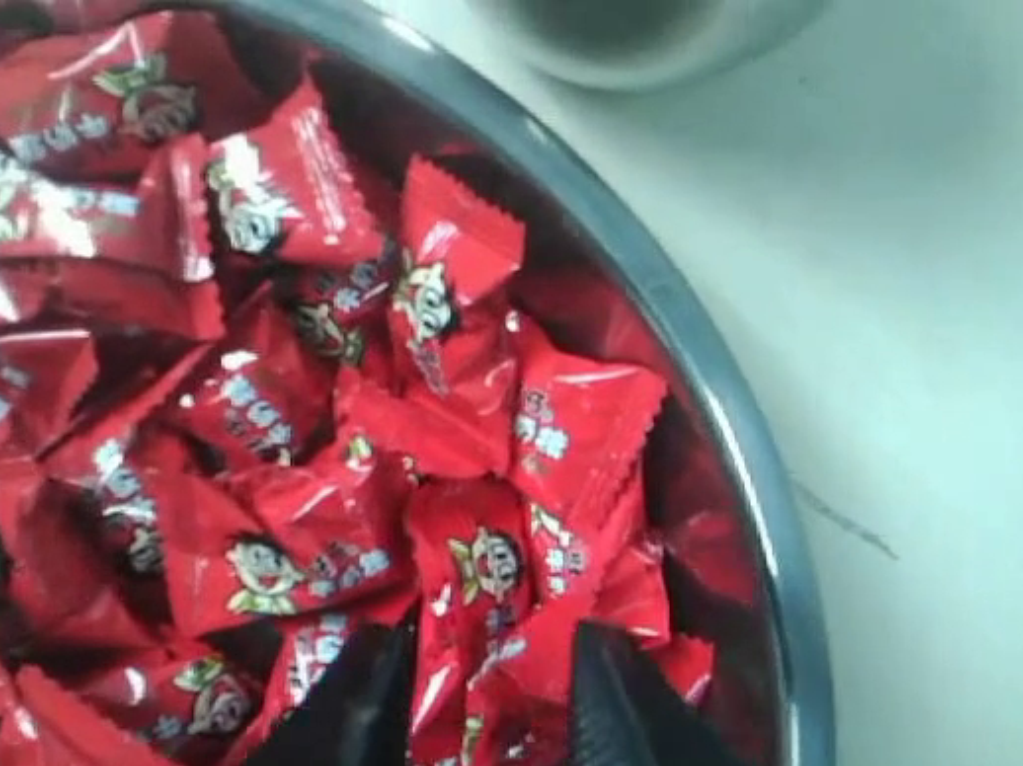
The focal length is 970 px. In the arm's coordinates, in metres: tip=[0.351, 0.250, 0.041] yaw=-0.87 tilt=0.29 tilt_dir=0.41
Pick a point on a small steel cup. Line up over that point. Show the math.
Small steel cup: pixel (638, 30)
Where the gripper would land: (470, 615)
Gap right in the image ≈ 0.022 m
Gap up in the image ≈ 0.088 m
Image right, in the arm's axes = (cos(yaw), sin(yaw)) = (cos(-0.87), sin(-0.87)) = (0.645, -0.764)
Image up, in the arm's axes = (-sin(yaw), cos(yaw)) = (0.764, 0.645)
Move = gap right × image right + gap up × image up = 0.022 × (0.645, -0.764) + 0.088 × (0.764, 0.645) = (0.081, 0.040) m
Goal = tip + move = (0.351, 0.250) + (0.081, 0.040) = (0.432, 0.290) m
Distance to move = √(0.081² + 0.040²) = 0.090 m
Lined up before the move (within 0.02 m)? 0.090 ≥ 0.02, so no
